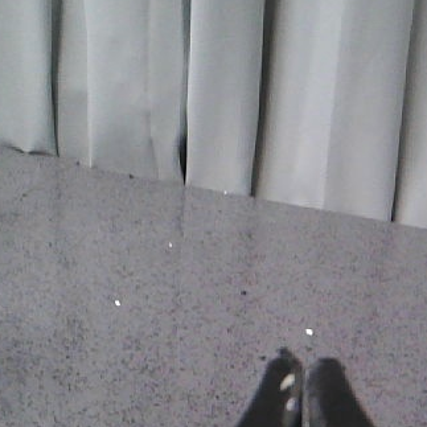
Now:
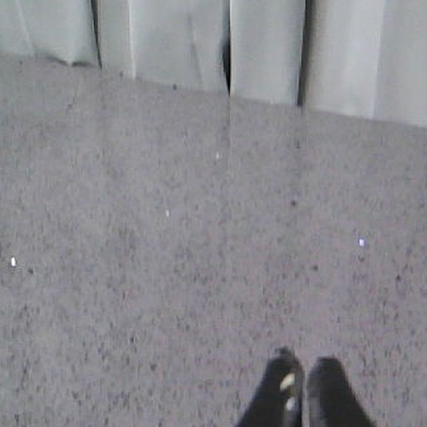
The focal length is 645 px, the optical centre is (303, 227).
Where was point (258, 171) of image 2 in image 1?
[210, 260]
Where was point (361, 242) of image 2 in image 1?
[309, 332]
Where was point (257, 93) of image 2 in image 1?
[211, 184]
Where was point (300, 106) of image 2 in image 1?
[253, 197]
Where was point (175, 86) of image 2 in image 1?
[131, 176]
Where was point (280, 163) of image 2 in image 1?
[232, 252]
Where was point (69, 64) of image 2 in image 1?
[26, 152]
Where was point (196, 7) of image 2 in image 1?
[154, 103]
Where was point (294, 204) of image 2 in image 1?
[244, 293]
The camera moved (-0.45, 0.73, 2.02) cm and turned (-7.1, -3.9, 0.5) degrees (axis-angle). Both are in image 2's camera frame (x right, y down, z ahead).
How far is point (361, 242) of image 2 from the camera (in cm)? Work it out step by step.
In image 1: (309, 332)
Lens distortion: small
Corrected for the turn = (309, 332) rotated by (7.1, 3.9, -0.5) degrees = (353, 251)
Parallax in y = 251 - 242 = 9 px, too small to triangulate
Estimated depth ~ 50.4 cm
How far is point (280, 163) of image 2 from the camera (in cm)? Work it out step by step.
In image 1: (232, 252)
Lens distortion: small
Corrected for the turn = (232, 252) rotated by (7.1, 3.9, -0.5) degrees = (276, 172)
Parallax in y = 172 - 163 = 9 px, too small to triangulate
Estimated depth ~ 60.8 cm
